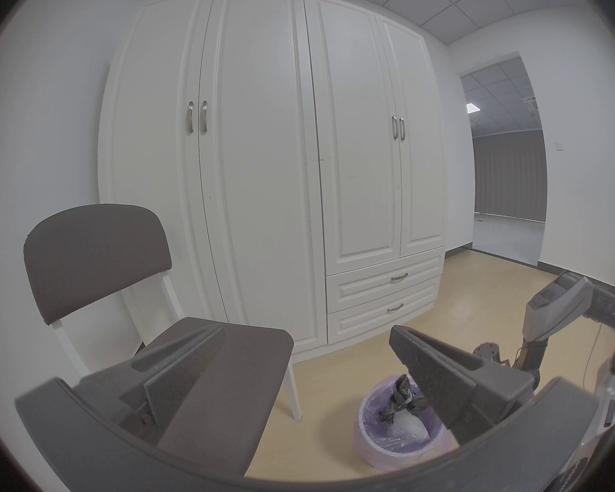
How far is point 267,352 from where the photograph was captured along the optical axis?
0.37 metres

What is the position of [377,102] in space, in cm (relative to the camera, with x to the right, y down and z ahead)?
(29.8, -60.6, 61.7)

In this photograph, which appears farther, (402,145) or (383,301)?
(383,301)

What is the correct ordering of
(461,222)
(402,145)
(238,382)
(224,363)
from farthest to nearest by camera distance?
(461,222) → (402,145) → (224,363) → (238,382)

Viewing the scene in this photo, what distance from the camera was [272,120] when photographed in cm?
52.5

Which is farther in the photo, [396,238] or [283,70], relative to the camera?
[396,238]

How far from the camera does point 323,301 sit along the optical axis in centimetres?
75.0

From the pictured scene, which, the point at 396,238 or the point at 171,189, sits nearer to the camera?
the point at 171,189

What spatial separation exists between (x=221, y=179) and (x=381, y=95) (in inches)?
29.53

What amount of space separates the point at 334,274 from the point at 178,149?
719mm

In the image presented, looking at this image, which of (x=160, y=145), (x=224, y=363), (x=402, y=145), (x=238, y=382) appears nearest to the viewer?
(x=238, y=382)

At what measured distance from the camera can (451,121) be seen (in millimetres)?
1447

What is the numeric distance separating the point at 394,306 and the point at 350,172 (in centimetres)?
72.4

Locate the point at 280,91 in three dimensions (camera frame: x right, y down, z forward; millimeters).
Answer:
(-92, -531, 504)

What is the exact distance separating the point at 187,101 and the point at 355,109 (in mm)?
612

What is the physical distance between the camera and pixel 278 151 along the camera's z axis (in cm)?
55.7

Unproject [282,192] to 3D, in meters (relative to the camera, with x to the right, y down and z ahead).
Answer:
(-0.083, -0.180, 0.596)

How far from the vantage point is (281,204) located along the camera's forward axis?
0.61 meters

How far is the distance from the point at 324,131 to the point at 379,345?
1.03m

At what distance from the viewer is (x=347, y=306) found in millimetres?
796

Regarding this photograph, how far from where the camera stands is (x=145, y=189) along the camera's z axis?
0.45 meters

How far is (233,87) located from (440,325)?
4.975 feet

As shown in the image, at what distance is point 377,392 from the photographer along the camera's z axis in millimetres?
417
